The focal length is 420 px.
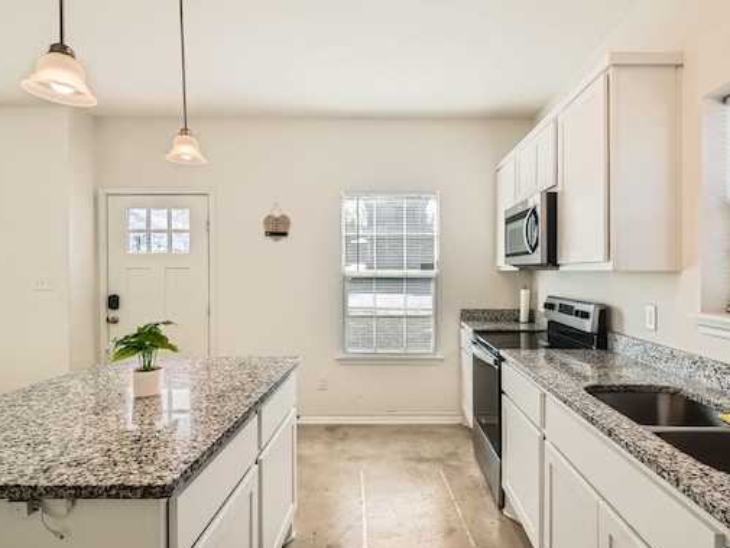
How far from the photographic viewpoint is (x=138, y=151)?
158 inches

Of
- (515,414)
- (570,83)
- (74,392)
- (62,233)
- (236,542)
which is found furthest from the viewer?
(62,233)

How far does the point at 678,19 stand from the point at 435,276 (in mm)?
2466

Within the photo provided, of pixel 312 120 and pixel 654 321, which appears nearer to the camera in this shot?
pixel 654 321

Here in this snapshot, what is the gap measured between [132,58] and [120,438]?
8.86 ft

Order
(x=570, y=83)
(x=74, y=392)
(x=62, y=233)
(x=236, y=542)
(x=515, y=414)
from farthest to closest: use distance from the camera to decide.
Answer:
(x=62, y=233) > (x=570, y=83) > (x=515, y=414) > (x=74, y=392) > (x=236, y=542)

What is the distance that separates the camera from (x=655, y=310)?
193 cm

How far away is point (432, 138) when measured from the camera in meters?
3.80

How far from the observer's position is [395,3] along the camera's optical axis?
217cm

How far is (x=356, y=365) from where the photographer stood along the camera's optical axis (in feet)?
12.7

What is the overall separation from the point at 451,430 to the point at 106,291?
3.37 metres

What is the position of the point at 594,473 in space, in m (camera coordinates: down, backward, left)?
(0.64, -1.32, -0.74)

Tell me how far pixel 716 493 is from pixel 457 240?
3082 millimetres

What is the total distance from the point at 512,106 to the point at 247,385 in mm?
3077

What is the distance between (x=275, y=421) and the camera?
6.12ft

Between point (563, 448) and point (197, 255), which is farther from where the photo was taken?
point (197, 255)

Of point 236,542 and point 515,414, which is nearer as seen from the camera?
point 236,542

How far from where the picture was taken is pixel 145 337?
5.02 feet

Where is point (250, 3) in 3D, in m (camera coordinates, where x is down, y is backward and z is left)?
(-1.43, -2.24, 0.60)

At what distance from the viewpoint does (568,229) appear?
221 centimetres

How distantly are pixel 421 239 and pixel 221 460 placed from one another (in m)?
2.83

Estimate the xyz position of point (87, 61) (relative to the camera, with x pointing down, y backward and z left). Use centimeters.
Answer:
(-145, -298, 187)

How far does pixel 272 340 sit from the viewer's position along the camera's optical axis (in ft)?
13.0
